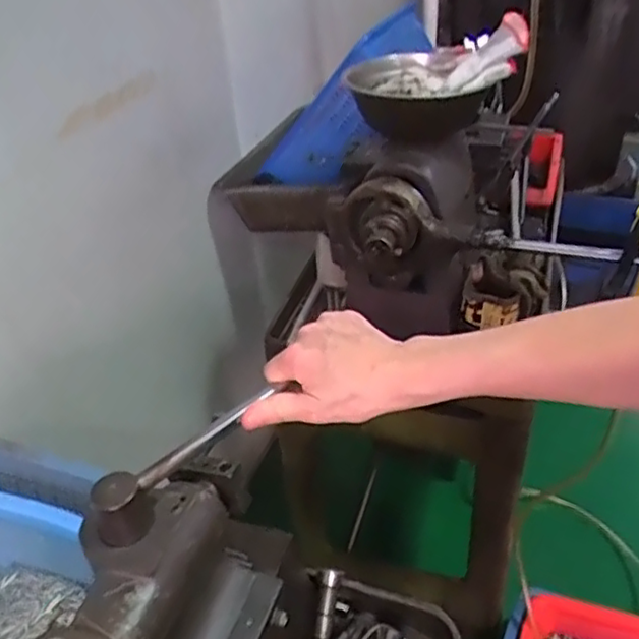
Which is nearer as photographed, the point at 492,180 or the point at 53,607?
the point at 53,607

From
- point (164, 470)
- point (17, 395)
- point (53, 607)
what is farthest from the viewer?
point (17, 395)

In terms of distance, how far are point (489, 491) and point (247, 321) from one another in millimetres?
701

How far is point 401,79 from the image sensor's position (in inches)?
32.09

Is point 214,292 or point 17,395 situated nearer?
point 17,395

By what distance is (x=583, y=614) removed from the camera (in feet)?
3.820

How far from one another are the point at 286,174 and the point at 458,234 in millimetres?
596

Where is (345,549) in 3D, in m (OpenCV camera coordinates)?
(0.046, 0.410, 1.192)

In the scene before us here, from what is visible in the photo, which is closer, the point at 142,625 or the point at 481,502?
the point at 142,625

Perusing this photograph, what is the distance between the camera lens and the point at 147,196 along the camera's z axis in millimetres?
1091

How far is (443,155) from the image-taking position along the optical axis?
0.858 m

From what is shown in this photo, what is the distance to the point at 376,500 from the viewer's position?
1737 mm

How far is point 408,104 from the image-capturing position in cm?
78.7

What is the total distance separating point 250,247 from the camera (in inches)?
55.24

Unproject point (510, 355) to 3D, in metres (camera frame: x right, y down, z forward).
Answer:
(0.112, 0.021, 0.394)

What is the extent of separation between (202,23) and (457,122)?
0.526m

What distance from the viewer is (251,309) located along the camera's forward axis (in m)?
1.499

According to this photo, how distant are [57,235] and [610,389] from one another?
813 millimetres

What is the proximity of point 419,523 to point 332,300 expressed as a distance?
0.885 m

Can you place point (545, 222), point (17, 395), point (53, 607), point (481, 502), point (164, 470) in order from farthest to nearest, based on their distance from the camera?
point (545, 222), point (481, 502), point (17, 395), point (53, 607), point (164, 470)

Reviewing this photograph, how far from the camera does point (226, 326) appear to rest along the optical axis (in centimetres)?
135.2

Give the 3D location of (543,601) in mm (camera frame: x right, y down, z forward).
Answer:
(400, 504, 1194)

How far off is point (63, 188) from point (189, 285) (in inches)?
12.09
